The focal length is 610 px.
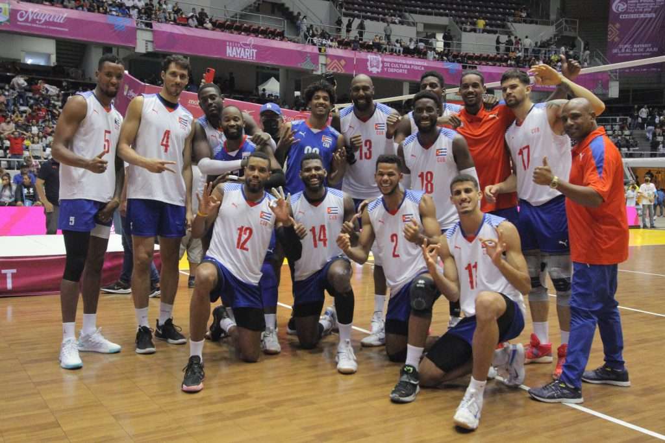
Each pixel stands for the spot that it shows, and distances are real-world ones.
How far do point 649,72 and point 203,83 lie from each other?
30.7m

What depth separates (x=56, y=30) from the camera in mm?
20734

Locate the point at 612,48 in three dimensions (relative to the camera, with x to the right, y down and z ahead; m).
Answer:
(13.12, -8.09, 28.53)

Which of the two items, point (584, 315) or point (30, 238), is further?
point (30, 238)

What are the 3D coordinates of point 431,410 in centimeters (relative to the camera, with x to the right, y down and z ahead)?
(60, 115, 371)

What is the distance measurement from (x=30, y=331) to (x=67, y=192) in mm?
1749

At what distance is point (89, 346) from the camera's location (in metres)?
4.83

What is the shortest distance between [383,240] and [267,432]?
1.82 metres

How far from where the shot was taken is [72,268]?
4484mm

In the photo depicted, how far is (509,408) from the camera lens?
12.3 ft

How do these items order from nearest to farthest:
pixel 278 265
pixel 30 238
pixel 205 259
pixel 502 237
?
pixel 502 237
pixel 205 259
pixel 278 265
pixel 30 238

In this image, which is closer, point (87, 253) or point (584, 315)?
point (584, 315)

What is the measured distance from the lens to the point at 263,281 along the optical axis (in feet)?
16.8

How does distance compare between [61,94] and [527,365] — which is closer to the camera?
[527,365]

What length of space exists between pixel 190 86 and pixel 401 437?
2314cm

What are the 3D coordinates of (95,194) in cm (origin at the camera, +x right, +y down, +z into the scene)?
(-176, -20, 453)

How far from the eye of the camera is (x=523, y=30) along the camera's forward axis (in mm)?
33969

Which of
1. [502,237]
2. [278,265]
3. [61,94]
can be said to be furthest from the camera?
[61,94]

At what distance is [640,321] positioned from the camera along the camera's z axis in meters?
6.30

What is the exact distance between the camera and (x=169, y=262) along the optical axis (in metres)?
4.94

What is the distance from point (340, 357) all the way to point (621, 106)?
3128 centimetres

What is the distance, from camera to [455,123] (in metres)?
5.02

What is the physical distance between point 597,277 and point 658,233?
16.4m
